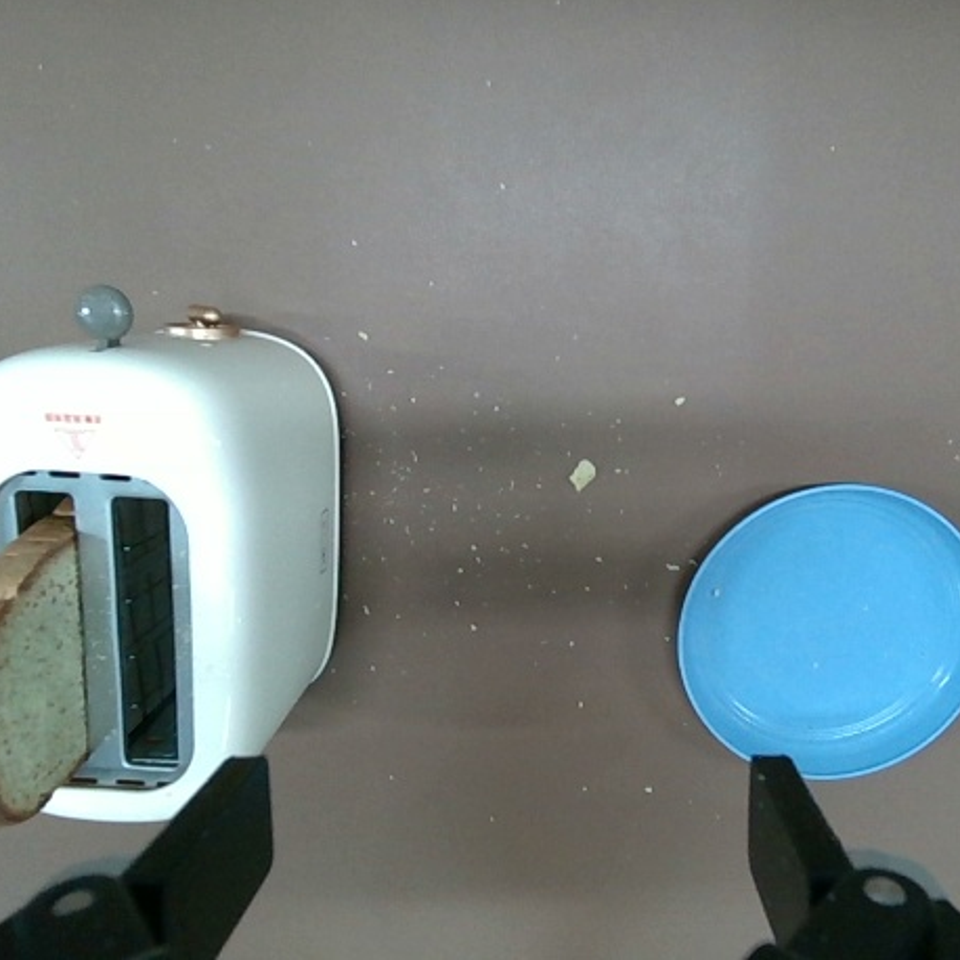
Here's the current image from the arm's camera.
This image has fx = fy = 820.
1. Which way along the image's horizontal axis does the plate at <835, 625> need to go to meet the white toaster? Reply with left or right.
left
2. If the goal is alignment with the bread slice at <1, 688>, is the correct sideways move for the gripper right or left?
left
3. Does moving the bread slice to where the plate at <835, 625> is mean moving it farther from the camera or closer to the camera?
farther
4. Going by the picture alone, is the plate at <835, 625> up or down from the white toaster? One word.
down
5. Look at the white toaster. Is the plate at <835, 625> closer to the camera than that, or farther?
farther
